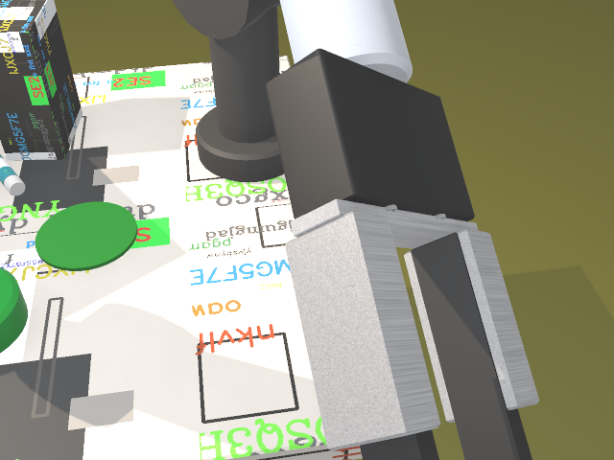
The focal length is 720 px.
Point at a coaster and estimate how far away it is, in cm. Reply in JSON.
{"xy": [86, 236], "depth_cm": 67.7}
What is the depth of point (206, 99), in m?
0.866
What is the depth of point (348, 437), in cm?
22.7
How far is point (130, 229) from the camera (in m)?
0.684
